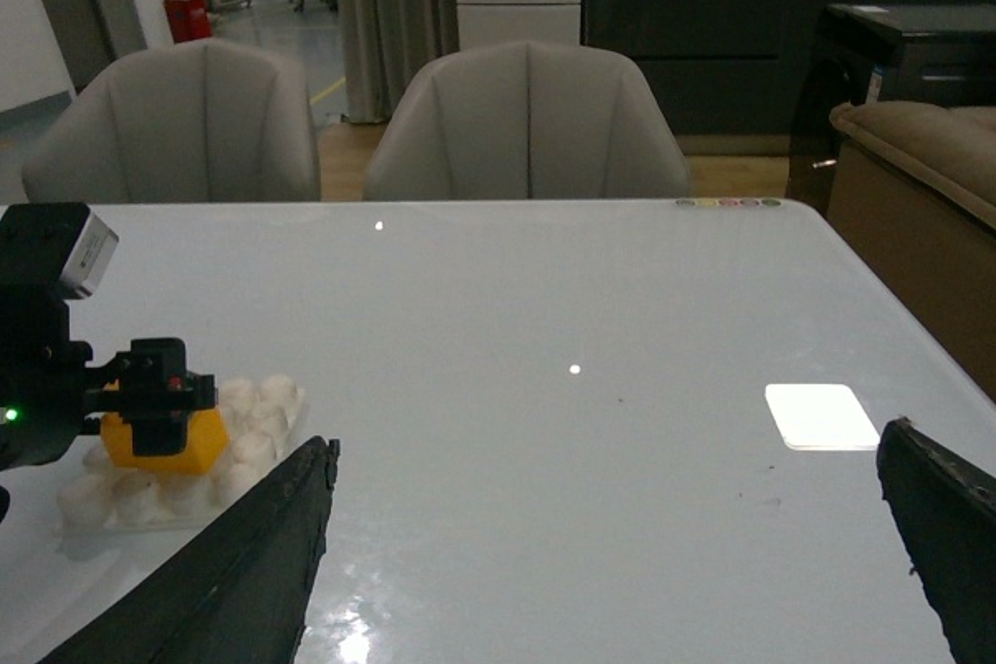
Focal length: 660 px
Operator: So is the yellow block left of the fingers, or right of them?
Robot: left
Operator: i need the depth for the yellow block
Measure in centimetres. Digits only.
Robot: 41.5
